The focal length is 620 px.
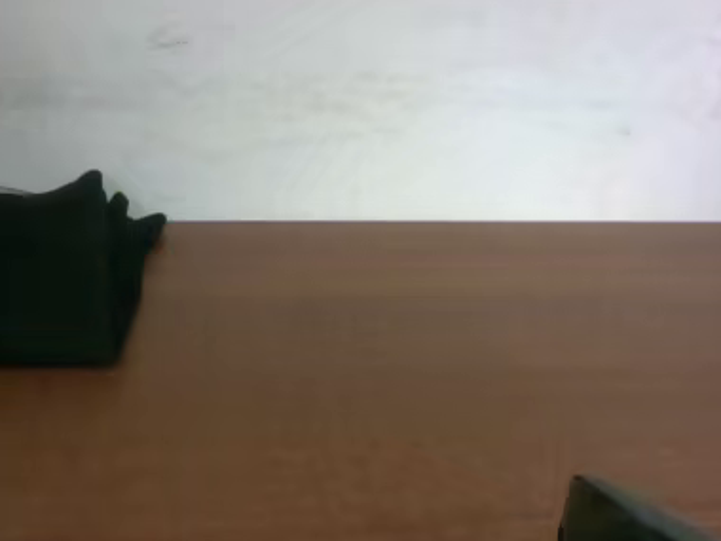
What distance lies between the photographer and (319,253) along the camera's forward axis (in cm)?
57.6

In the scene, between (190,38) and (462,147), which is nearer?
(190,38)

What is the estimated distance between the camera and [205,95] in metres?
0.560

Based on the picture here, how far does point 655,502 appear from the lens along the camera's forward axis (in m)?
0.348

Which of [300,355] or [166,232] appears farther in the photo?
[166,232]

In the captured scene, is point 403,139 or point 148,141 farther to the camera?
point 403,139

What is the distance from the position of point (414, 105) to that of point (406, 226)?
0.121 metres

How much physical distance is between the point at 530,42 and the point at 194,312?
396 millimetres

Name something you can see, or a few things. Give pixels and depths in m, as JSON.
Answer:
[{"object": "white wall", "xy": [304, 65], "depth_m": 0.567}]

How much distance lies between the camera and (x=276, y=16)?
543 mm

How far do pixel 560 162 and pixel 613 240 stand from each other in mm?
95

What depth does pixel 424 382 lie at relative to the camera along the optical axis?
1.376ft

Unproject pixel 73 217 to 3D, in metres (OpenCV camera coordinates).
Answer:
(-0.230, -0.043, 0.467)

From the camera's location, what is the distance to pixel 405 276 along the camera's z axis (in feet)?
1.816

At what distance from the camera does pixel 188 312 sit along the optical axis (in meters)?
0.461

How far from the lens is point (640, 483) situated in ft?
1.180

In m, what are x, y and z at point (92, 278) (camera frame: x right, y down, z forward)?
(-0.188, 0.005, 0.409)

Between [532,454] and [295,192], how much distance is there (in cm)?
35.4
